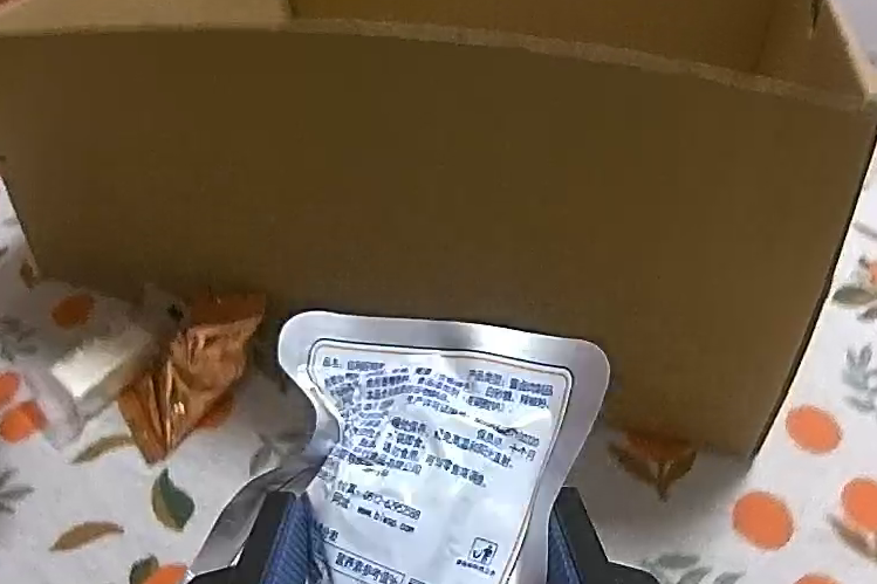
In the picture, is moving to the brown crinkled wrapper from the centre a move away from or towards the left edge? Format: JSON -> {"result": "towards"}
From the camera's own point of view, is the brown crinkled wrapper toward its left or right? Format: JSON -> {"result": "left"}
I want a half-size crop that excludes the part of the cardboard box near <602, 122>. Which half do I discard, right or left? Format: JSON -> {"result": "right"}
